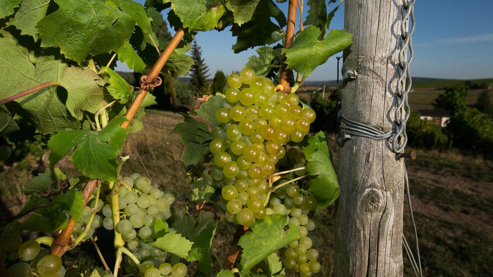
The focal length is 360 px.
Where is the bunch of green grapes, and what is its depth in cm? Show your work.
Position in the image: (252, 141)
Edges: (234, 221), (267, 79)
Size in the image = √((267 − 234)² + (221 − 79)²) = 146 px
Real size ≈ 14.2 cm
Depth = focal length × real size ÷ size in the image = 360 × 14.2 ÷ 146 = 35.0 cm
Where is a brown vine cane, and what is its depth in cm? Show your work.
Position in the image: (129, 114)
Edges: (55, 254), (181, 27)
Size in the image = √((181 − 55)² + (254 − 27)²) = 260 px
Real size ≈ 24.4 cm
Depth = focal length × real size ÷ size in the image = 360 × 24.4 ÷ 260 = 33.8 cm
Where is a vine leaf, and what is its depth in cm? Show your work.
Position in the image: (91, 149)
Edges: (51, 151), (121, 148)
Size in the image = √((121 − 51)² + (151 − 148)²) = 70 px
Real size ≈ 5.8 cm
Depth = focal length × real size ÷ size in the image = 360 × 5.8 ÷ 70 = 29.8 cm
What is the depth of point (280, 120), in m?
0.35
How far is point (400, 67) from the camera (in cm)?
36.0
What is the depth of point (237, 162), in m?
0.35
